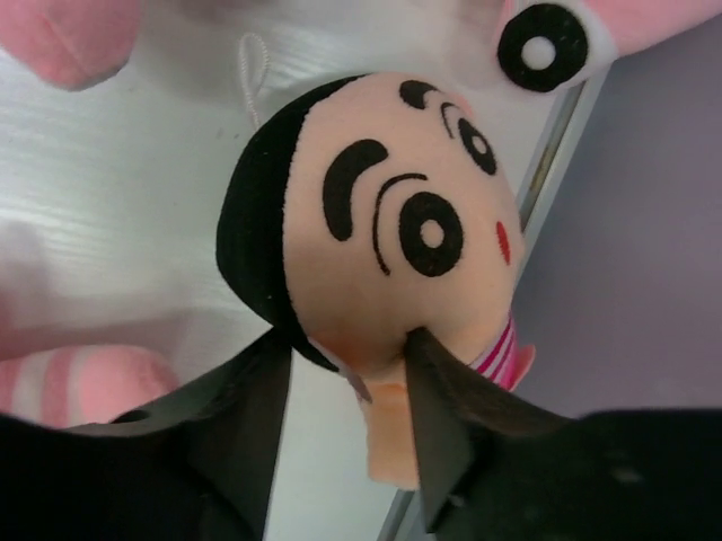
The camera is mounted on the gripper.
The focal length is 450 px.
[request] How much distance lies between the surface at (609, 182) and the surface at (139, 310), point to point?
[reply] Approximately 239 mm.
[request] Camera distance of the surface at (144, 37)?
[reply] Approximately 159 mm.
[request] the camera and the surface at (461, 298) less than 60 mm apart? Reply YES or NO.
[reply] NO.
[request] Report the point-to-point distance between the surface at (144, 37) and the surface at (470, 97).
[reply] Approximately 132 mm.
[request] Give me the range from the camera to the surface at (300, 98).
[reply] Approximately 179 mm.
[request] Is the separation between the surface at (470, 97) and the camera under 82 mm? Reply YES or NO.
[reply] NO.
